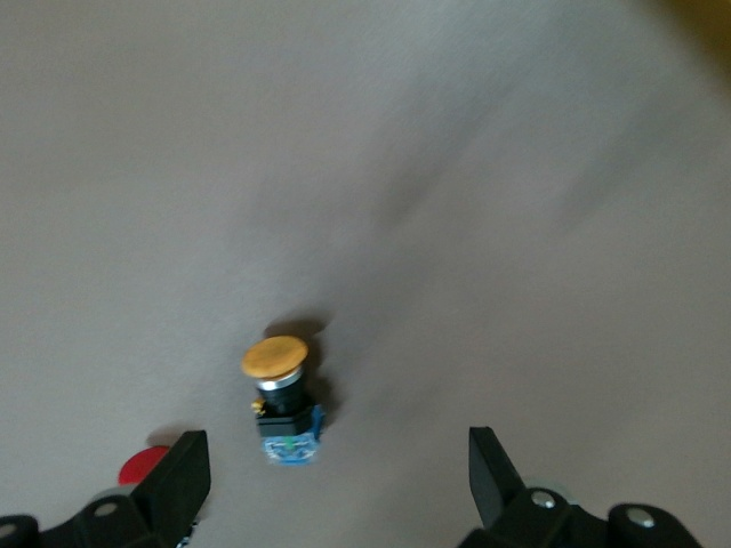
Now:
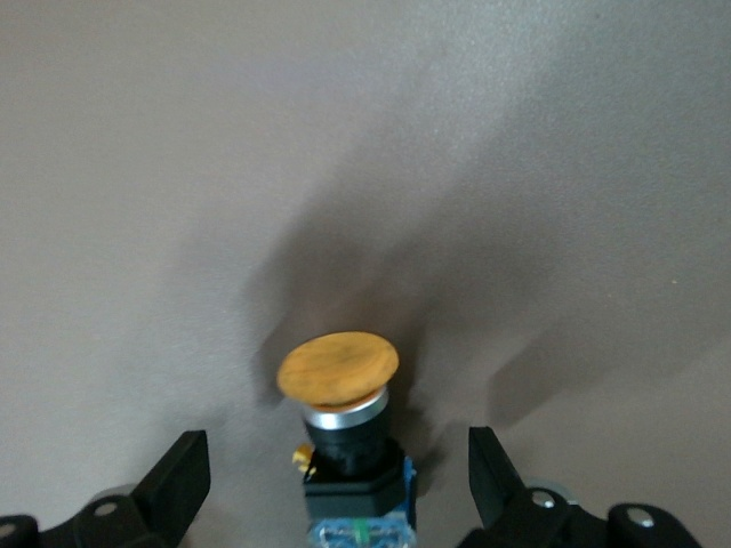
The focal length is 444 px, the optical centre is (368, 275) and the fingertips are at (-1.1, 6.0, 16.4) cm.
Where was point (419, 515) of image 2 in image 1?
[322, 435]
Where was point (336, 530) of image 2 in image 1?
[276, 443]
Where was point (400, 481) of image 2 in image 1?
[309, 416]
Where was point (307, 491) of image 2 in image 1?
[259, 422]
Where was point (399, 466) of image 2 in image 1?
[310, 409]
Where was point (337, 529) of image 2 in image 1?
[276, 442]
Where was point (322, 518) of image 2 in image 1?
[268, 437]
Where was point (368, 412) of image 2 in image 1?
[290, 380]
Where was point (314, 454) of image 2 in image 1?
[264, 403]
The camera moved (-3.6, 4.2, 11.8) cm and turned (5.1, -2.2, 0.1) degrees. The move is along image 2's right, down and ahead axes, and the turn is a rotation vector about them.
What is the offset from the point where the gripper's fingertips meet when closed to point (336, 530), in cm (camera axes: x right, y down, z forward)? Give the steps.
Same point in image 1: (276, 443)
Lens distortion: small
Corrected for the turn = (276, 443) rotated by (-5.1, 2.2, -0.1) degrees = (291, 489)
Parallax in x = 291 − 336 = -45 px
Pixels from centre = 291 − 368 = -77 px
Depth = (focal length × move right − pixels from centre × move ahead) / parallax = (444 × (-3.6) − (-77) × 11.8) / (-45) = (-1598.4 − (-908.6)) / (-45) = -689.8 / (-45) = 15.3 cm
Right of the camera = (x − centre x) × depth / focal length = (336 − 368) × 15.3 / 444 = -1.1 cm
Down from the camera = (y − centre y) × depth / focal length = (530 − 275) × 15.3 / 444 = 8.8 cm
From the fingertips = (right, down, depth) − fingertips = (-1.1, 8.8, 15.3) − (-1.1, 6.0, 16.4) = (0.0, 2.8, -1.1) cm
Between the fingers? no
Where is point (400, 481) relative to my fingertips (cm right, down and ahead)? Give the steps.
Same point in image 1: (309, 416)
Lens distortion: small
Corrected for the turn = (309, 416) rotated by (-5.1, 2.2, -0.1) degrees = (325, 460)
Parallax in x = 325 − 400 = -75 px
Pixels from centre = 325 − 368 = -43 px
Depth = (focal length × move right − pixels from centre × move ahead) / parallax = (444 × (-3.6) − (-43) × 11.8) / (-75) = (-1598.4 − (-507.4)) / (-75) = -1091 / (-75) = 14.5 cm
Right of the camera = (x − centre x) × depth / focal length = (400 − 368) × 14.5 / 444 = 1.0 cm
Down from the camera = (y − centre y) × depth / focal length = (481 − 275) × 14.5 / 444 = 6.7 cm
From the fingertips = (right, down, depth) − fingertips = (1.0, 6.7, 14.5) − (-1.1, 6.0, 16.4) = (2.1, 0.7, -1.9) cm
Between the fingers? maybe
